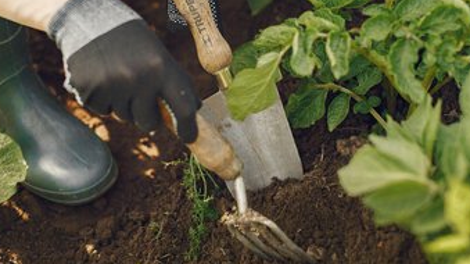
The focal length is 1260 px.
Based on this photo, what's the distance between the black gardening glove located at 121,63 and the garden trowel located at 215,59?
Answer: about 18 cm
what is distance of the green rubber boot to the camera
Answer: about 154 cm
Give me the depth of the hand fork located at 244,216.
Answer: about 131 cm
